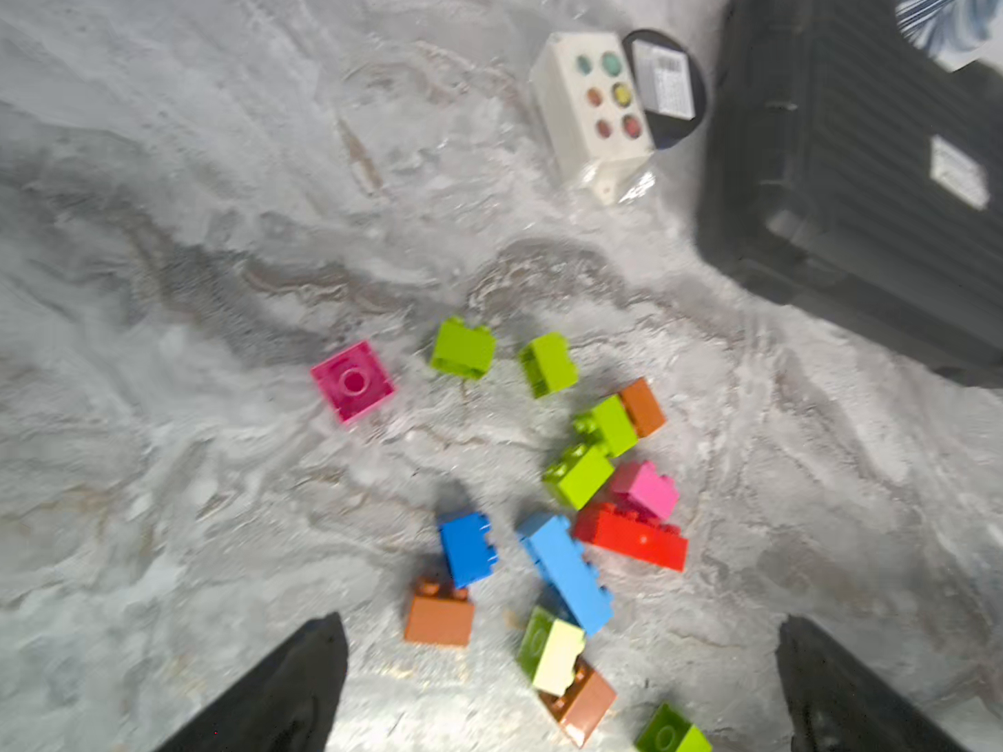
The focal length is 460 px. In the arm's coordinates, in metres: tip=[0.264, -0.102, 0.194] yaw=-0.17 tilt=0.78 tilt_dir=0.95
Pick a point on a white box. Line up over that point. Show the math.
White box: pixel (592, 110)
Going straight down, the gripper lands at: (430, 549)
Error right in the image ~ 0.083 m
Error up in the image ~ 0.262 m
Image right, in the arm's axes = (cos(yaw), sin(yaw)) = (cos(-0.17), sin(-0.17)) = (0.986, -0.169)
Image up, in the arm's axes = (-sin(yaw), cos(yaw)) = (0.169, 0.986)
Move = error right * image right + error up * image up = 0.083 * (0.986, -0.169) + 0.262 * (0.169, 0.986) = (0.126, 0.244) m
New position = tip + move = (0.264, -0.102) + (0.126, 0.244) = (0.390, 0.142) m
Length of the move = sqrt(0.126**2 + 0.244**2) = 0.275 m
Already lined up (within 0.02 m)? 0.275 >= 0.02, so no
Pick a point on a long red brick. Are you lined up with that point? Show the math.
Long red brick: pixel (632, 536)
Going straight down, the gripper lands at: (430, 549)
Error right in the image ~ 0.113 m
Error up in the image ~ 0.005 m
Image right, in the arm's axes = (cos(yaw), sin(yaw)) = (cos(-0.17), sin(-0.17)) = (0.986, -0.169)
Image up, in the arm's axes = (-sin(yaw), cos(yaw)) = (0.169, 0.986)
Move = error right * image right + error up * image up = 0.113 * (0.986, -0.169) + 0.005 * (0.169, 0.986) = (0.112, -0.014) m
New position = tip + move = (0.264, -0.102) + (0.112, -0.014) = (0.376, -0.116) m
Length of the move = sqrt(0.112**2 + (-0.014)**2) = 0.113 m
Lined up (within 0.02 m)? 0.113 >= 0.02, so no
